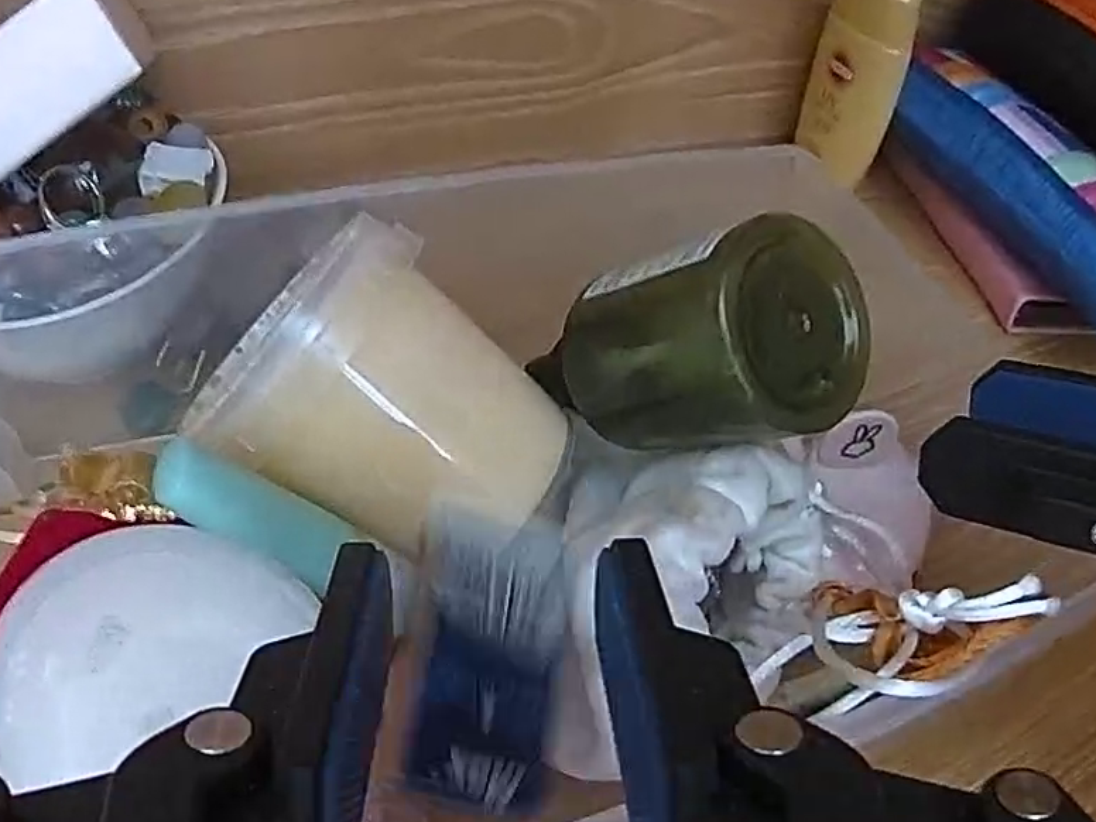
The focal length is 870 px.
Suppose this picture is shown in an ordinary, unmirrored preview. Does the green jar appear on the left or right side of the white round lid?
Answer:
right
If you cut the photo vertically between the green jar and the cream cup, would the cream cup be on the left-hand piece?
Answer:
yes
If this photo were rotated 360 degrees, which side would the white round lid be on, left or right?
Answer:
left
